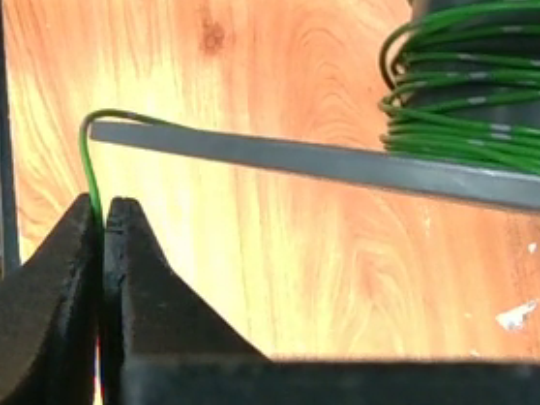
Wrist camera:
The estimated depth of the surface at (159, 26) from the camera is 39.4 cm.
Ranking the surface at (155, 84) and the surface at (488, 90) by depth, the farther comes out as the surface at (155, 84).
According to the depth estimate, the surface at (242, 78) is 38.2 cm from the camera.
